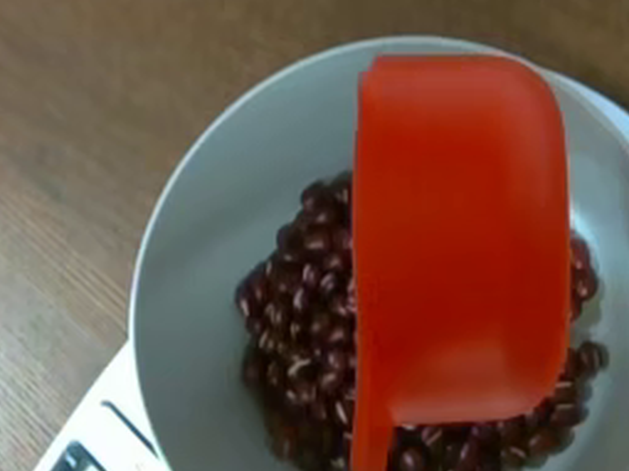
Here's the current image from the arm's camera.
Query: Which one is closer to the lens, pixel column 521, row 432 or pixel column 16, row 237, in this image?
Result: Pixel column 521, row 432
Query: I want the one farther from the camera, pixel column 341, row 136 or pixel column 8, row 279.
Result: Pixel column 8, row 279
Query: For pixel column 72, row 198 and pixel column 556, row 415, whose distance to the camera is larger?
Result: Pixel column 72, row 198
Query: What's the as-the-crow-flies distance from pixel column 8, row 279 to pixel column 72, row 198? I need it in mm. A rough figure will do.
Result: 39 mm
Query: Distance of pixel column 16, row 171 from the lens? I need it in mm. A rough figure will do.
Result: 317 mm
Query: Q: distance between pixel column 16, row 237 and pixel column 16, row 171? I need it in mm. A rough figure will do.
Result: 27 mm
